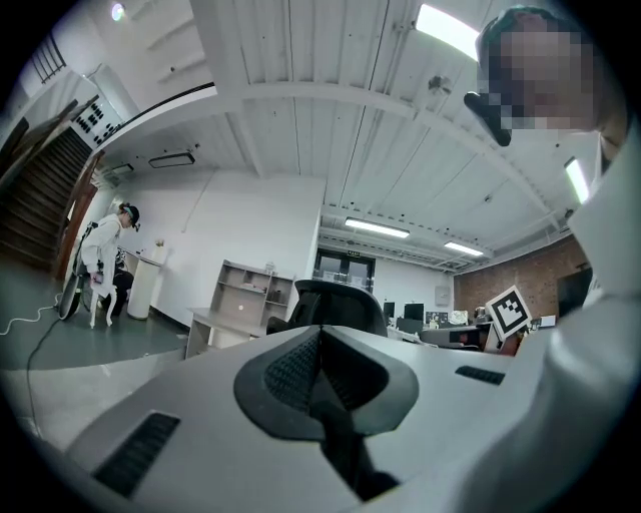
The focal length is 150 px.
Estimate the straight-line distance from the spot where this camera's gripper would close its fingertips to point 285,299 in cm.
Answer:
158.8

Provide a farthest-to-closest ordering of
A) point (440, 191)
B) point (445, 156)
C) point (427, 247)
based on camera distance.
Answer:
point (427, 247), point (440, 191), point (445, 156)

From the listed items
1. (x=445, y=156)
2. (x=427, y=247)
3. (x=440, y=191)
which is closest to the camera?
(x=445, y=156)

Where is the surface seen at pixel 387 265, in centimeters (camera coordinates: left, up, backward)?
(-204.7, -30.8, -433.8)

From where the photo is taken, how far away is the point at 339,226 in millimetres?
3635

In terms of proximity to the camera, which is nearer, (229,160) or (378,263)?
(229,160)

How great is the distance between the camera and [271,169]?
86.67 inches

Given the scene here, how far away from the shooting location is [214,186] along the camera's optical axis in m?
2.072

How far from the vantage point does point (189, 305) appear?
1.530m

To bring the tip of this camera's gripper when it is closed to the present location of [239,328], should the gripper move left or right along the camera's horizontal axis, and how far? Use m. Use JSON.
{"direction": "left", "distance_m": 0.732}

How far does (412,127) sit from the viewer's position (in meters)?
1.203

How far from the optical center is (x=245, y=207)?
1956mm

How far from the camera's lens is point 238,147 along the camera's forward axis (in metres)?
1.812

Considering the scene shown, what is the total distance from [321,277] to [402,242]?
245.1 centimetres

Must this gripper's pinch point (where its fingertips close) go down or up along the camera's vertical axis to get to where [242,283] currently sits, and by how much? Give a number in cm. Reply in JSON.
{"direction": "down", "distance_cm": 26.0}

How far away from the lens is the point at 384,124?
4.172 ft

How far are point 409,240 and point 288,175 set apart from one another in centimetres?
319.8

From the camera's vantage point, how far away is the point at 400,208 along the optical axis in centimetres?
256.7

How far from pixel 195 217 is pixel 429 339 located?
274.3 cm

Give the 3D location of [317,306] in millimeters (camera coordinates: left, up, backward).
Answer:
(4, -132, -377)

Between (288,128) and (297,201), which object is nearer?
(288,128)

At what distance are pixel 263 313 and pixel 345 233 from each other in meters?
2.639

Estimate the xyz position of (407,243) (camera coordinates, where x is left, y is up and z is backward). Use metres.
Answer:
(-2.260, 0.281, -3.573)

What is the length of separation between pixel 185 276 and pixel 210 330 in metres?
0.809

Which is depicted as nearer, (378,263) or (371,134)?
(371,134)

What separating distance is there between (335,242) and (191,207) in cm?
337.9

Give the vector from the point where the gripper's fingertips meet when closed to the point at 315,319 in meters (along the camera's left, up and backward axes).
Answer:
(0.017, -0.114, -0.264)
